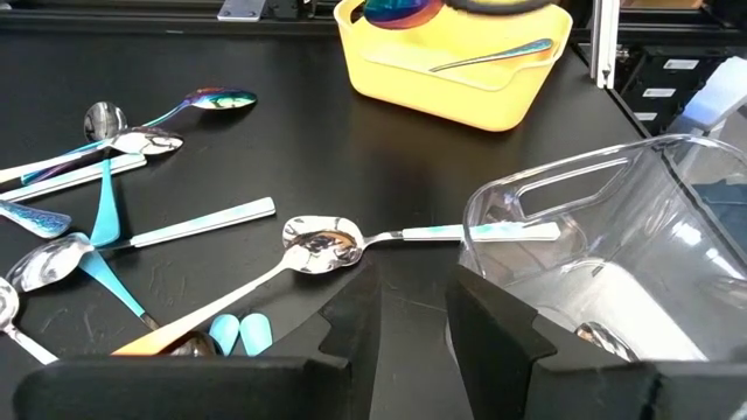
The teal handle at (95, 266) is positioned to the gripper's left.
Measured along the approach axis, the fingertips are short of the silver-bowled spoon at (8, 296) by one hundred one millimetres.
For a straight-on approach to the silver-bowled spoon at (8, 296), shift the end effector two hundred thirty-six millimetres to the left and seventy-one millimetres down.
